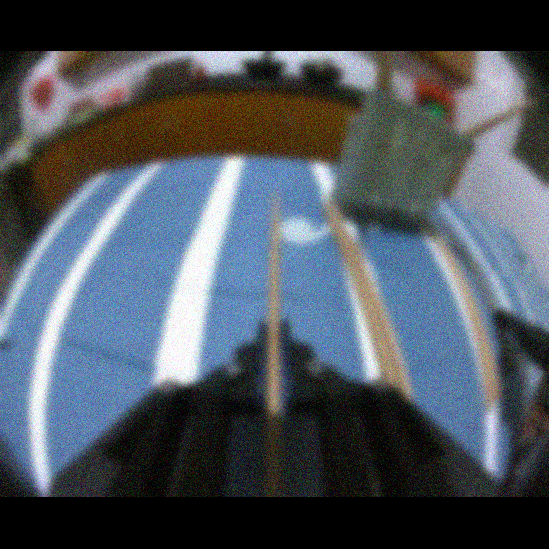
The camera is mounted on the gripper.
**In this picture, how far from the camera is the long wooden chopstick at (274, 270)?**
approximately 15.8 cm

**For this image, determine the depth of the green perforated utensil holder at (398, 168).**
approximately 16.2 cm

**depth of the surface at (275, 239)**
approximately 18.1 cm

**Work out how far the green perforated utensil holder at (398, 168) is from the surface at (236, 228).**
approximately 17.0 cm

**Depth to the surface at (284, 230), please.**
approximately 19.3 cm

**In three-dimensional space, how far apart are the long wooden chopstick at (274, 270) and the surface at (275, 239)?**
approximately 3.7 cm

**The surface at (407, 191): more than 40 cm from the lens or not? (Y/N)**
N

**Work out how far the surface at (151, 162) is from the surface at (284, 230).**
approximately 150.3 cm

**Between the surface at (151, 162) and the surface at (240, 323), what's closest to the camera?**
the surface at (240, 323)

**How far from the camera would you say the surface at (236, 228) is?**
approximately 19.0 cm

